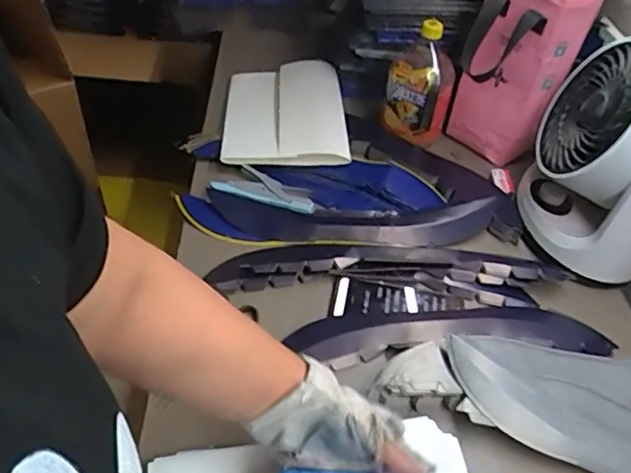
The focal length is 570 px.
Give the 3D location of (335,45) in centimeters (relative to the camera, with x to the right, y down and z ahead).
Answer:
(3.8, -36.3, 109.1)

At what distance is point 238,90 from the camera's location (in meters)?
1.052

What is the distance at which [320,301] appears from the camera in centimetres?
73.6

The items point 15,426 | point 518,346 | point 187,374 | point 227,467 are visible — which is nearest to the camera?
point 15,426

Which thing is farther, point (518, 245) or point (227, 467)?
point (518, 245)

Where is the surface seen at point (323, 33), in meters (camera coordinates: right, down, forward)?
(0.015, -0.404, 1.138)

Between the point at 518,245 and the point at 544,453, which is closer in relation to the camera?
the point at 544,453

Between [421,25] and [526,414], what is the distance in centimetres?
59.6

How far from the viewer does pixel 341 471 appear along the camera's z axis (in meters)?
0.496

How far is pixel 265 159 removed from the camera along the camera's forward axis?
2.908 feet

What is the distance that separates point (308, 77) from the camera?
1.080m

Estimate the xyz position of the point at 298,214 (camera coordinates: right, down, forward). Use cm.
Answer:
(-2.5, -3.1, 81.7)

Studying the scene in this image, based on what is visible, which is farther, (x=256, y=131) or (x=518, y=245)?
(x=256, y=131)

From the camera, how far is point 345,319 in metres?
0.690

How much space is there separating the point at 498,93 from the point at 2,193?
81.0 centimetres

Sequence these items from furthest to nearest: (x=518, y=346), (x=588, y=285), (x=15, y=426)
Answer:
1. (x=588, y=285)
2. (x=518, y=346)
3. (x=15, y=426)

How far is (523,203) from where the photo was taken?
2.772 ft

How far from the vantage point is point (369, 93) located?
102.0 cm

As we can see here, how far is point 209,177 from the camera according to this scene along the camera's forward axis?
0.887m

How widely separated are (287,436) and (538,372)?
30.4cm

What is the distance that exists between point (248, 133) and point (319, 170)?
0.158 m

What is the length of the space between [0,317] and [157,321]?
0.718 ft

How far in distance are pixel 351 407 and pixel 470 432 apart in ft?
0.573
